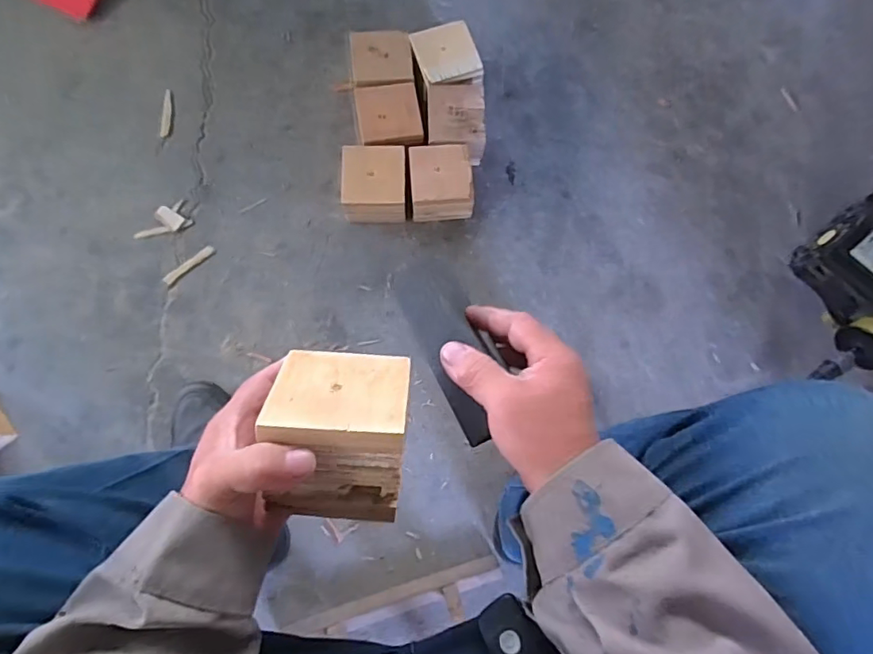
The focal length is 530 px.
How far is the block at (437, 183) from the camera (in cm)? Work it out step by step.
Opposite edges: (441, 144), (441, 221)
True size ≈ 11.5 cm
Size in the image = 221 - 144 = 77 px
Distance from the camera = focal length * true size / size in the image = 530 * 11.5 / 77 = 79.2 cm
